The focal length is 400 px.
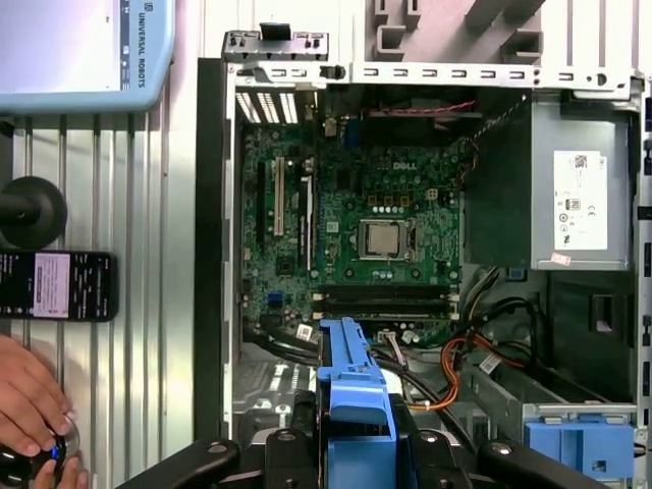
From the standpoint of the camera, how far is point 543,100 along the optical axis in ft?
1.032

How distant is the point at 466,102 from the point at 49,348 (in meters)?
0.511

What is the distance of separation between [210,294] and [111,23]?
0.340 m

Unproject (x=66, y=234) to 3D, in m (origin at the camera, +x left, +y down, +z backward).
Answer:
(0.301, -0.017, -0.462)

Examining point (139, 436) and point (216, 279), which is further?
point (139, 436)

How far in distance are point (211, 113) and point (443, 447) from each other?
0.887 ft

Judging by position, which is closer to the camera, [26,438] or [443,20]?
[26,438]

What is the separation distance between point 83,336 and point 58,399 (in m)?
0.073

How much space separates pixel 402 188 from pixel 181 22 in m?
0.322

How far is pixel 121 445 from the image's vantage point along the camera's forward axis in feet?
1.521

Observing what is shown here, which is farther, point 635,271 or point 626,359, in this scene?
point 626,359

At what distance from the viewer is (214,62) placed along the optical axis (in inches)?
11.68

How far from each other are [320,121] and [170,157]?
17.9cm

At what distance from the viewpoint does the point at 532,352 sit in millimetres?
450

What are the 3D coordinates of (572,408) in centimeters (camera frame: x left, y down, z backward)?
(-18.8, 12.1, -30.5)

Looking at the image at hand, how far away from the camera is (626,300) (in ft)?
1.016

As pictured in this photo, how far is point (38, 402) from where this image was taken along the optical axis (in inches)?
16.83

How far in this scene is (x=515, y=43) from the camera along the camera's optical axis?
1.446 feet

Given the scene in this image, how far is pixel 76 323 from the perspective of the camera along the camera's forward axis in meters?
0.462

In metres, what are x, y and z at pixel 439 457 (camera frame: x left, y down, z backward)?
(-0.028, 0.052, -0.100)

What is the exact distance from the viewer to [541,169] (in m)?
0.314

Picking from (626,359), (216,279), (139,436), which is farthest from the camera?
(139,436)

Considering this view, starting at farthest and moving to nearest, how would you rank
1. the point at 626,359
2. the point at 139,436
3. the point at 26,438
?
the point at 139,436
the point at 26,438
the point at 626,359
